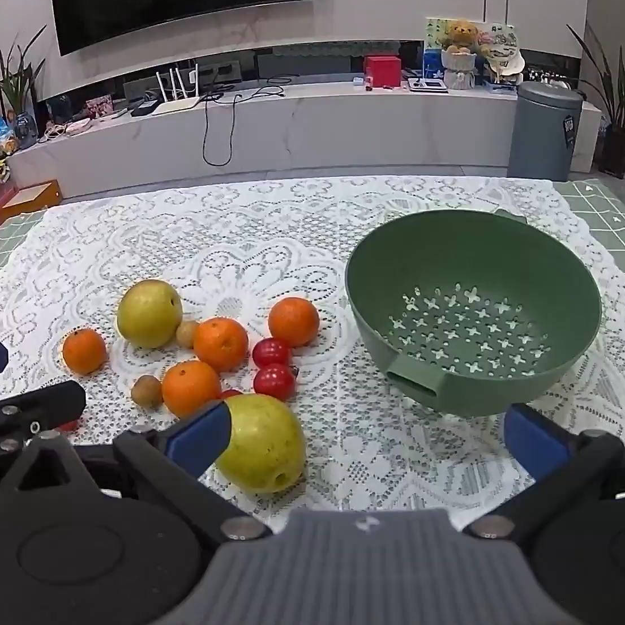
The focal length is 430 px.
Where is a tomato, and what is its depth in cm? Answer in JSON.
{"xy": [276, 379], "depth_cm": 31.1}
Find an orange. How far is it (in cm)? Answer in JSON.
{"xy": [191, 384], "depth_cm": 29.2}
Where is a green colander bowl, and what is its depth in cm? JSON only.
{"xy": [474, 310], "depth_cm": 39.7}
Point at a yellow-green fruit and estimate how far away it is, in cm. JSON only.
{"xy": [263, 458], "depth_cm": 23.3}
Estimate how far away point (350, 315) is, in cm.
39.5
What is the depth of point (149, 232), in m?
0.53
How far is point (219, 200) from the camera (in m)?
0.59
